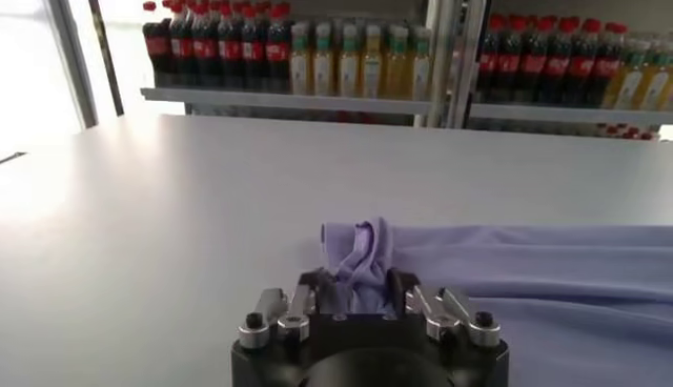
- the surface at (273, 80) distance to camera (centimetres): 104.8
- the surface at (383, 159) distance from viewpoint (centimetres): 44.2
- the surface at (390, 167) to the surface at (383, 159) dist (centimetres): 2.5
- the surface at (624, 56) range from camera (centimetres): 100.4
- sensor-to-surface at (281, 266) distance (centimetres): 25.9
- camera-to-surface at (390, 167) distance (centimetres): 42.1
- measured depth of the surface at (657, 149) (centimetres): 52.2
